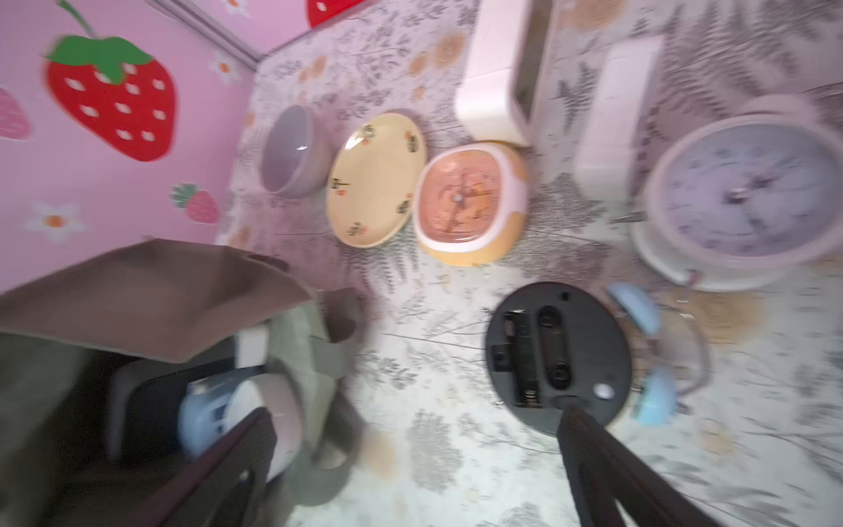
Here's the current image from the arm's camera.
Input: The gripper is over the twin-bell clock at (x=556, y=356) and must go to the lilac clock at (x=747, y=196). Which way across the image should it move, right or left?
Output: right
Input: Panning which way, right or left, would carry the twin-bell clock at (x=556, y=356) out of view before it ever reaches the centre?
Output: left
Input: If this photo were rotated 180 degrees, would the lilac clock at (x=747, y=196) end up left of centre?
Output: yes
Input: Suppose the image is rotated 180 degrees. Which of the lilac clock at (x=747, y=196) or the twin-bell clock at (x=556, y=356) would end up nearer the top edge?
Output: the twin-bell clock
